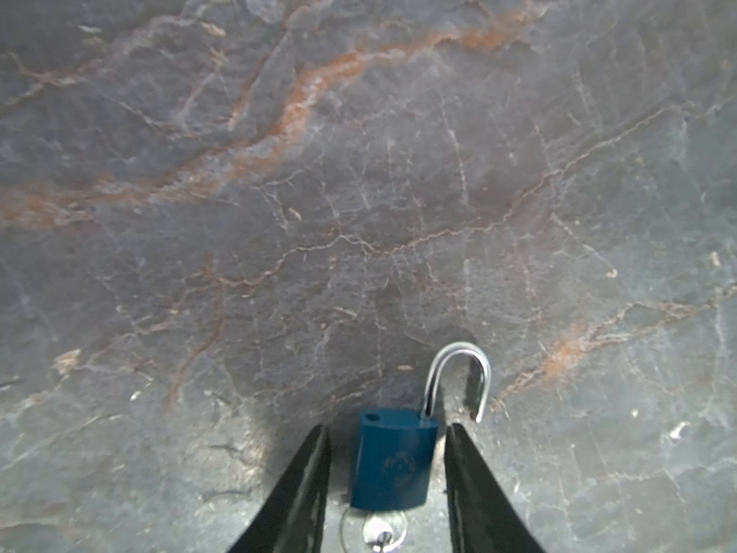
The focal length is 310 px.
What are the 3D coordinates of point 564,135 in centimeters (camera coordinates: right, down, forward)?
(6.4, -4.3, 9.6)

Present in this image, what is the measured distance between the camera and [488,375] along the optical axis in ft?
0.333

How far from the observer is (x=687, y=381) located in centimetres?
10.8

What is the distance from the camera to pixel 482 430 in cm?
10.4

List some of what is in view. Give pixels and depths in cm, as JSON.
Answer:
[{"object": "blue padlock", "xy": [390, 461], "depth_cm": 9.1}, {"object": "slate floor", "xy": [367, 192], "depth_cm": 9.3}, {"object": "key", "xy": [379, 533], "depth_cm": 10.4}]

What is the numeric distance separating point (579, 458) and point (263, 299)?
0.395 ft

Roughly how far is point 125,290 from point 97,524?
2.61 inches

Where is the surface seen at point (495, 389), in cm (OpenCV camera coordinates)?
(4.3, 3.5, 10.3)

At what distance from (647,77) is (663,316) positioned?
0.251 ft

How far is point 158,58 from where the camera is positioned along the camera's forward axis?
86 millimetres

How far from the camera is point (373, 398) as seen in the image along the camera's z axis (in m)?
0.100

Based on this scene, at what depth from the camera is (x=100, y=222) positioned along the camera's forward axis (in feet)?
0.293

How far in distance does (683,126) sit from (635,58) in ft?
0.091

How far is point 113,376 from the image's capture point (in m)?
0.094

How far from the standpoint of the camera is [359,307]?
3.81 inches
